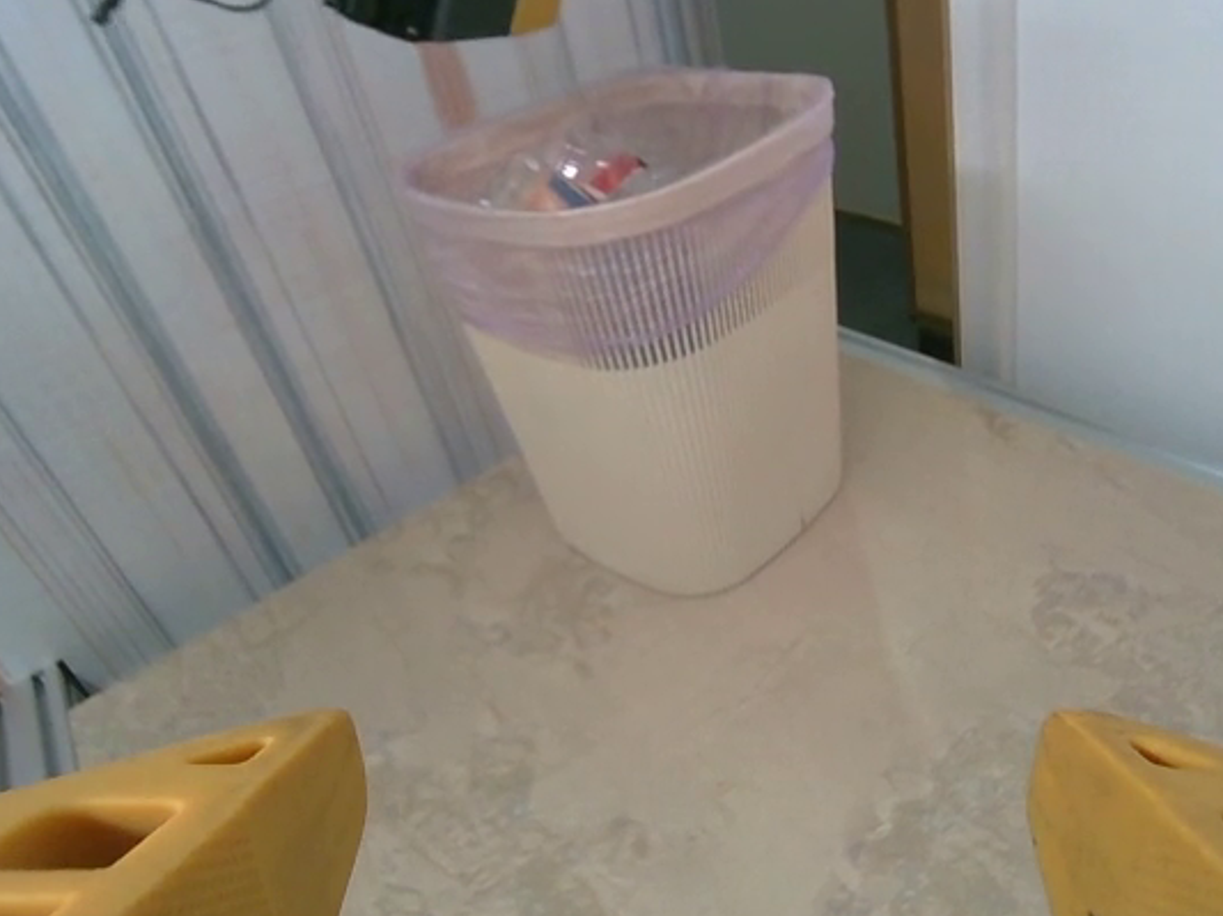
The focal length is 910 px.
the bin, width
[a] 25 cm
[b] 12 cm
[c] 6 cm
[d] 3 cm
a
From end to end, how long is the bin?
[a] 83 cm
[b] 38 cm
b
